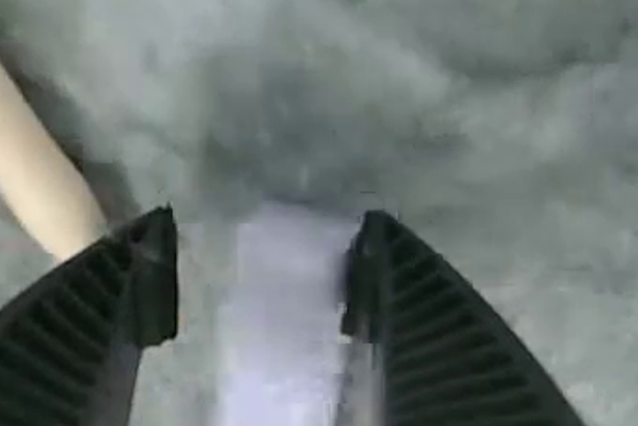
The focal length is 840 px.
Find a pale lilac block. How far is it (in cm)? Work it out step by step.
Position in the image: (280, 383)
Edges: (216, 375), (341, 386)
Size in pixels = sqrt((341 - 216)^2 + (386 - 375)^2) = 125 px
True size ≈ 2.0 cm
Depth = focal length * true size / size in pixels = 840 * 2.0 / 125 = 13.4 cm
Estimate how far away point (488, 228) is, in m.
0.13
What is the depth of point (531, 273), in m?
0.13
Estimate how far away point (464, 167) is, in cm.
12.8
